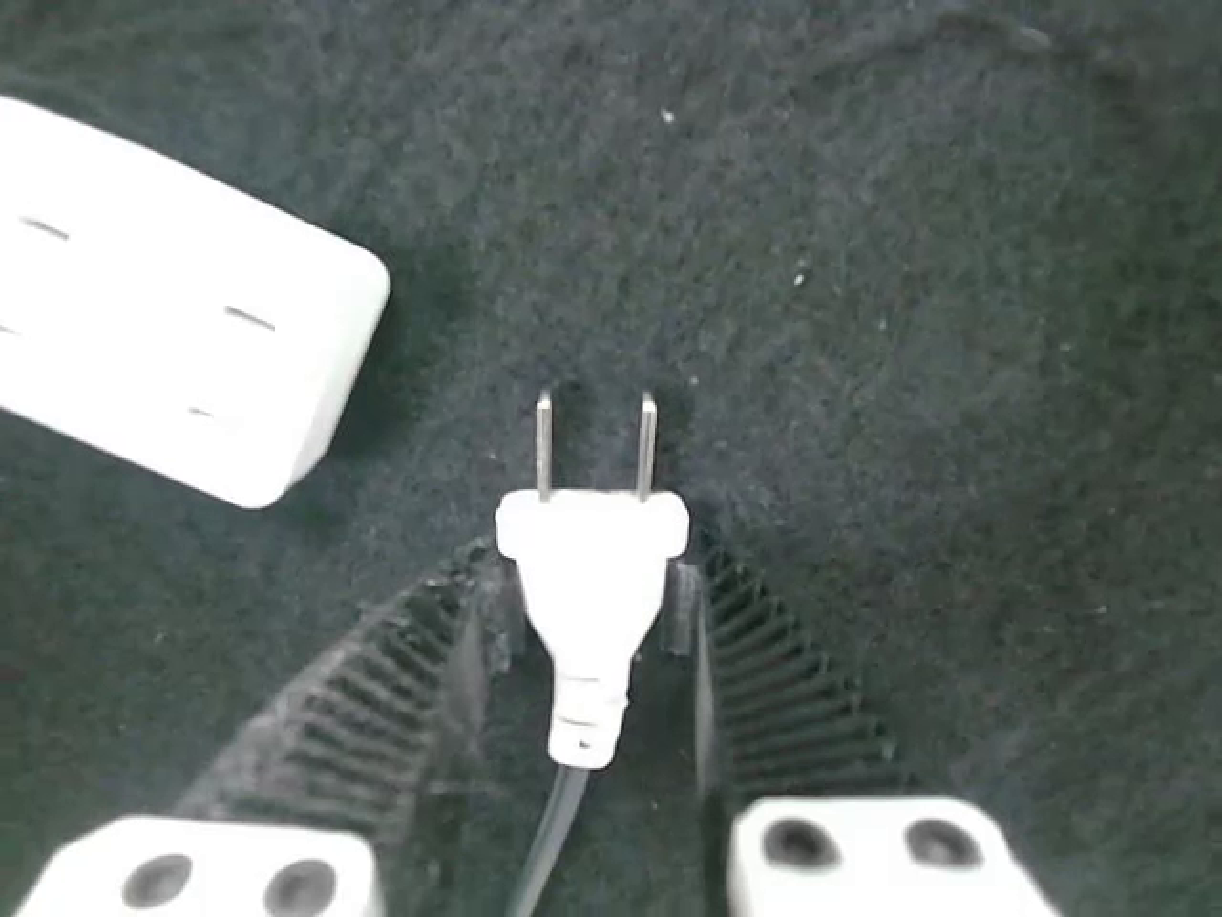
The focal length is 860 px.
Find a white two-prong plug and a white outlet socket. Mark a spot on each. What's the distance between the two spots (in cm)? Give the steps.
White two-prong plug: pixel (587, 568), depth ≈ 11.3 cm
White outlet socket: pixel (176, 383), depth ≈ 9.4 cm
Difference in the image plane ≈ 4.9 cm
Depth difference = 11.3 - 9.4 = 1.9 cm
Total distance = √(difference in the image plane² + depth difference²) = √(4.9² + 1.9²) = 5.3 cm
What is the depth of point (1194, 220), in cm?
10.5
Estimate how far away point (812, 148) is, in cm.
10.3
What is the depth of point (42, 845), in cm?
13.6
